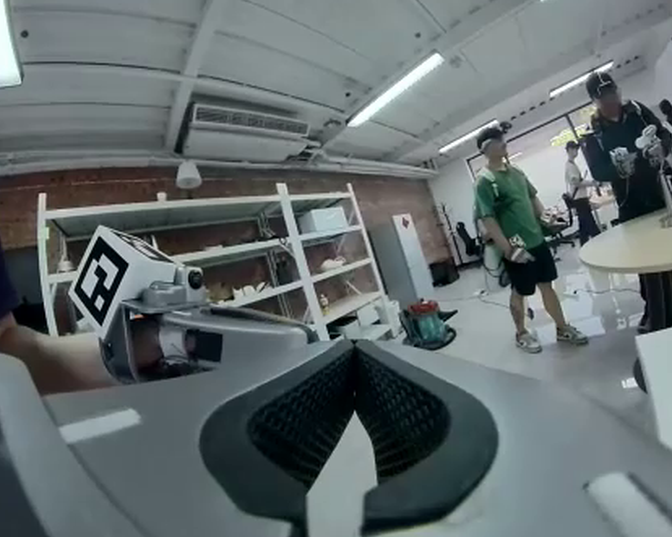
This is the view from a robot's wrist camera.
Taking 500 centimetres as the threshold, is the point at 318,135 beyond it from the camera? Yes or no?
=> no
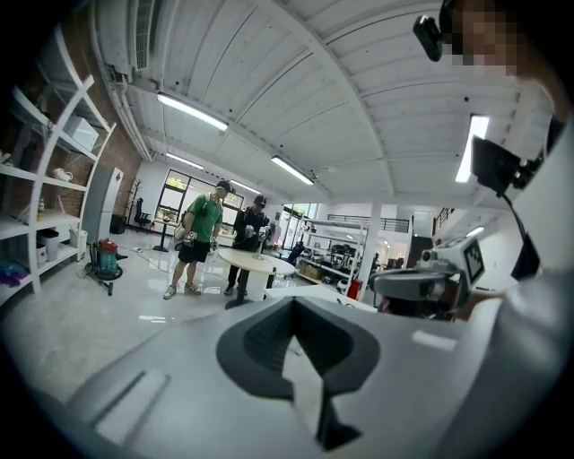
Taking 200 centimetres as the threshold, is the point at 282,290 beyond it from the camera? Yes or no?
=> no
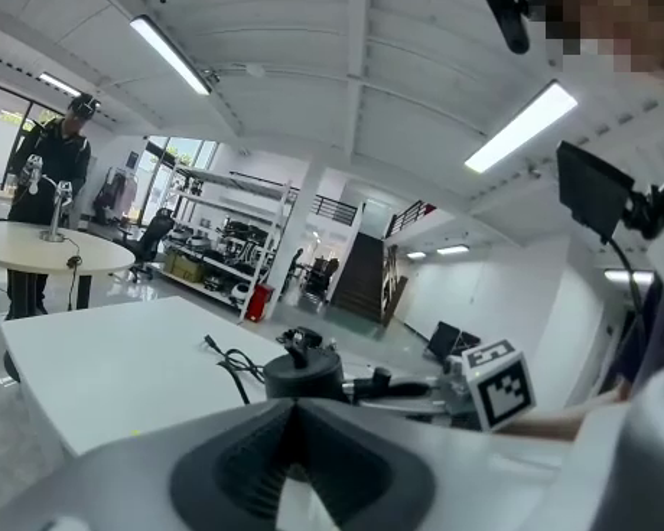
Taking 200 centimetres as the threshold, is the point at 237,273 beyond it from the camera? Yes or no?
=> yes
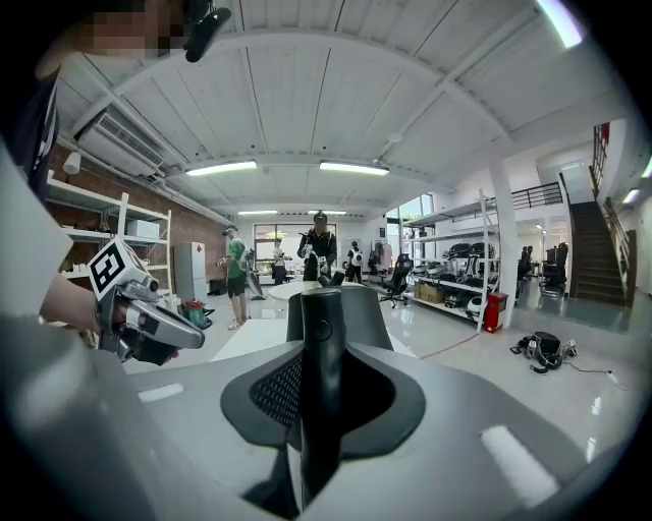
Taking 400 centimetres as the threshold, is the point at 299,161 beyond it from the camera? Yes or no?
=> no
